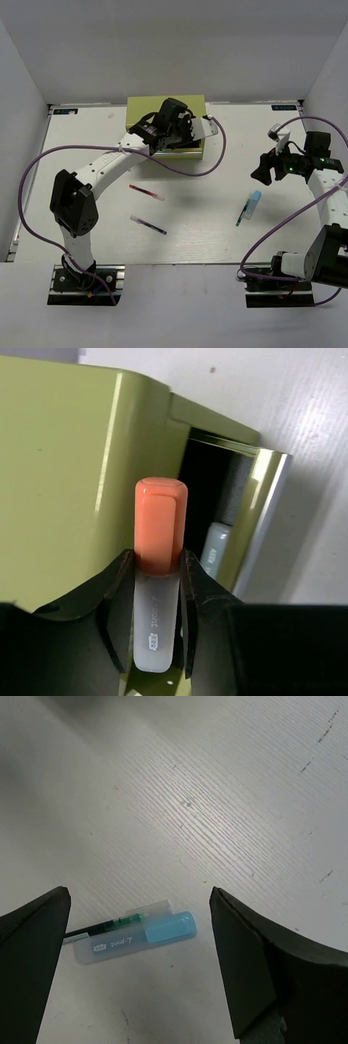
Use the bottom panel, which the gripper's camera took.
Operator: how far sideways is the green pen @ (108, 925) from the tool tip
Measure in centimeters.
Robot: 3.7 left
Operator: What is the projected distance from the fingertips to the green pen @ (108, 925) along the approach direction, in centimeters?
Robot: 5.6
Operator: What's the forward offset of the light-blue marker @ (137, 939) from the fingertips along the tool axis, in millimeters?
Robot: 40
